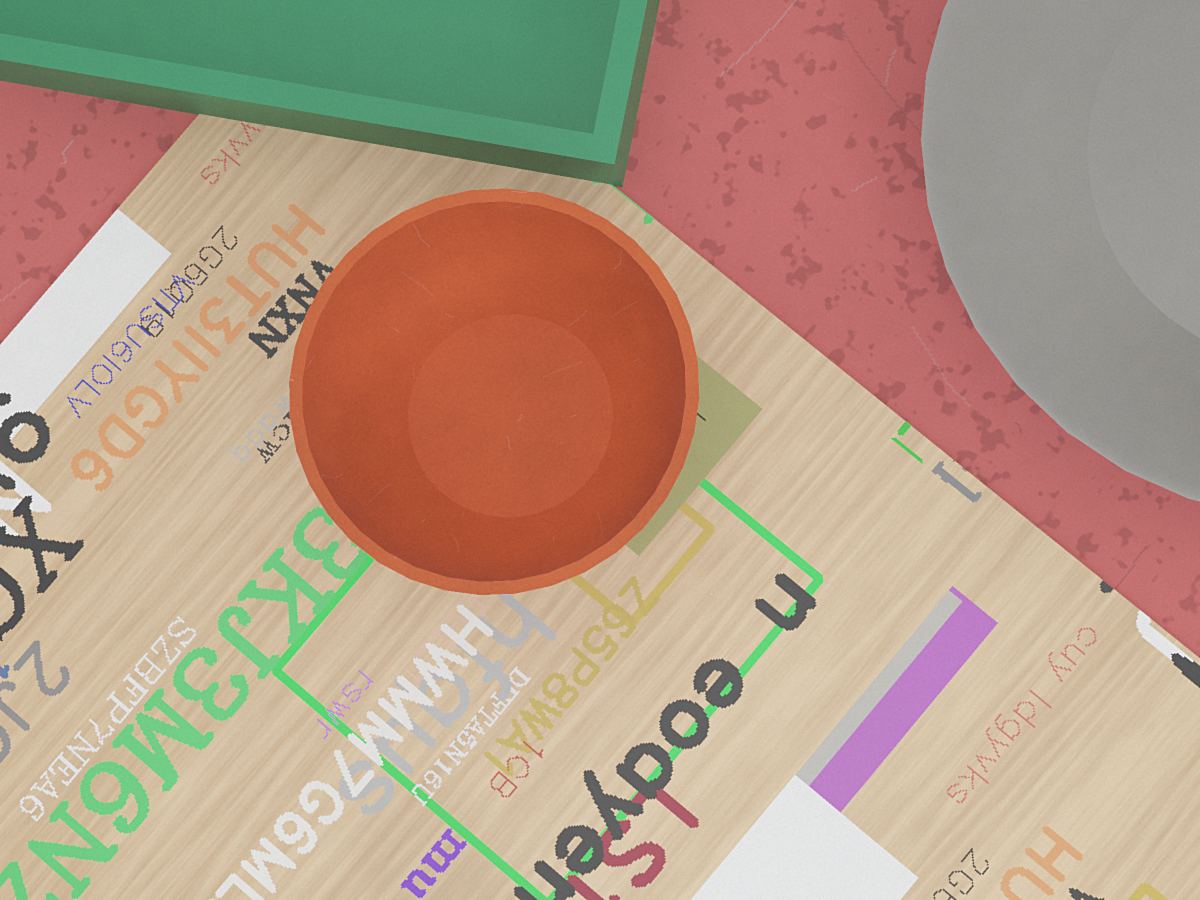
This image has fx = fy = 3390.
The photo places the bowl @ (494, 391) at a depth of 79.5 centimeters.
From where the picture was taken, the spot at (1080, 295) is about 78.1 centimeters away.
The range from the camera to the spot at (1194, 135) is 79.0 centimeters.
